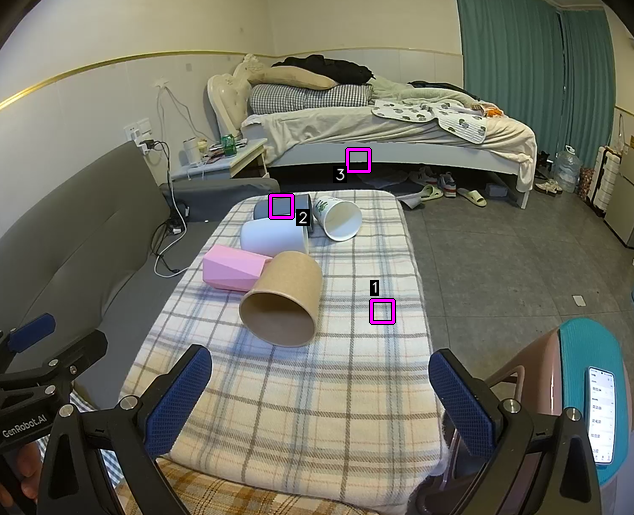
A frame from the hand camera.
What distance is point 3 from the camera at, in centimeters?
Maybe 153 centimeters.
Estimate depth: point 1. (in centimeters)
Approximately 32 centimeters.
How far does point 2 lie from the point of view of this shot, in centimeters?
Approximately 45 centimeters.
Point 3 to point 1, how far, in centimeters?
Just about 139 centimeters.
